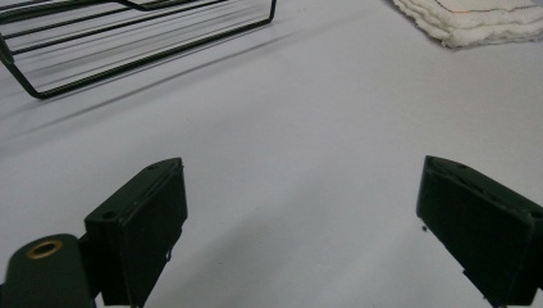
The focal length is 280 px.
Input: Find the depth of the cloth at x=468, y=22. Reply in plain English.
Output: The cloth at x=468, y=22 lies at roughly 27.1 cm from the camera.
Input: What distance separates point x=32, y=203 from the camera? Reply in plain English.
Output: The distance between the lens and point x=32, y=203 is 13.8 cm.
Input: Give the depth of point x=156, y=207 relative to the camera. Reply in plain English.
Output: From the lens, point x=156, y=207 is about 7.3 cm away.
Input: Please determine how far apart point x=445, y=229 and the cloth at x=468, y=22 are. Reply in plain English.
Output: A straight line from point x=445, y=229 to the cloth at x=468, y=22 would be 28.0 cm long.
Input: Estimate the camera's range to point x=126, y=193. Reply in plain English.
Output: The depth of point x=126, y=193 is 7.1 cm.
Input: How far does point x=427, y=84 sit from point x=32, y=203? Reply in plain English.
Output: The actual distance between point x=32, y=203 and point x=427, y=84 is close to 27.9 cm.
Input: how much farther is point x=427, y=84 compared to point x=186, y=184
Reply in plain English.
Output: The additional distance from the camera to point x=427, y=84, beyond point x=186, y=184, is 7.8 cm.
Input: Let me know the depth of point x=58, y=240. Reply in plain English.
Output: The depth at point x=58, y=240 is 6.3 cm.
